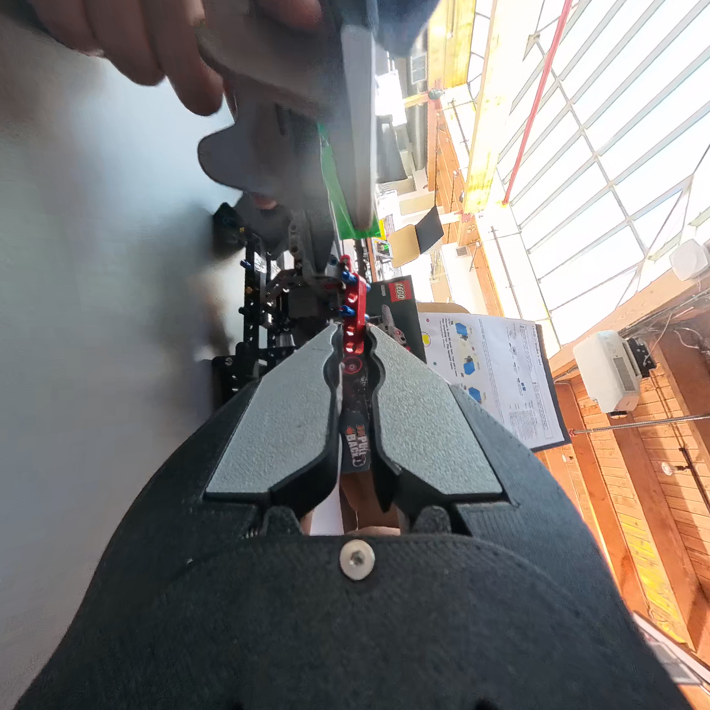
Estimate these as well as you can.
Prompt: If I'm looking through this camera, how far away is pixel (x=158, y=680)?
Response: ~38 mm

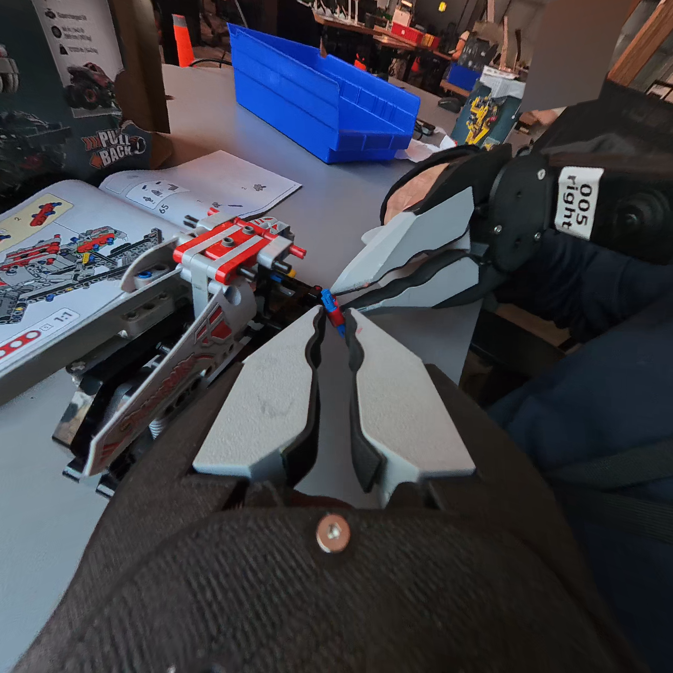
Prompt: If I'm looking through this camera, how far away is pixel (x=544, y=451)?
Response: ~214 mm

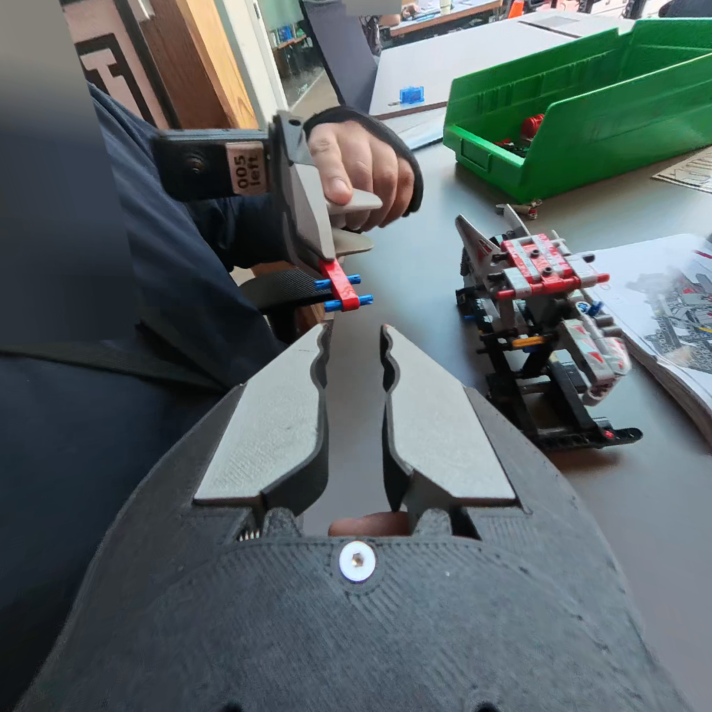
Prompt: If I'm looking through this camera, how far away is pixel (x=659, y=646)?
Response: ~133 mm

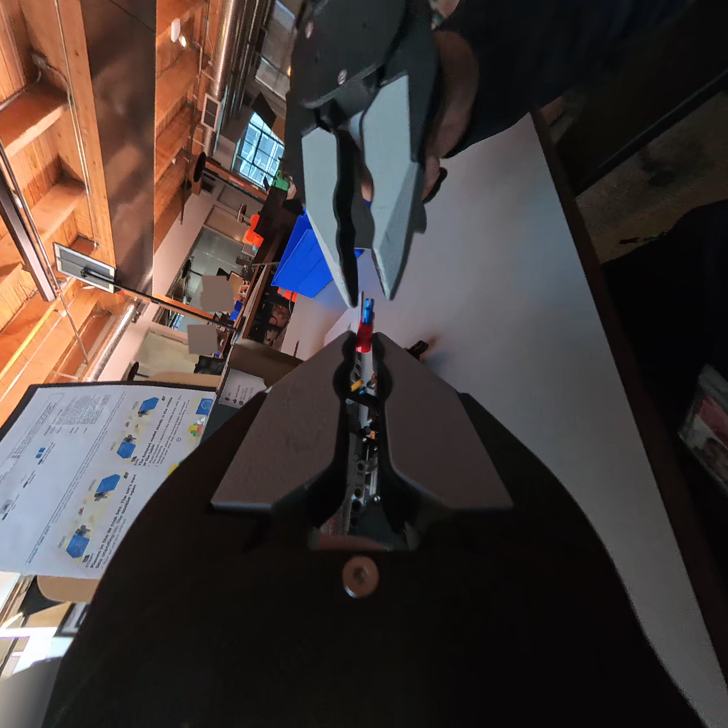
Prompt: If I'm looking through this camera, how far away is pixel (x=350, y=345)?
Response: ~122 mm

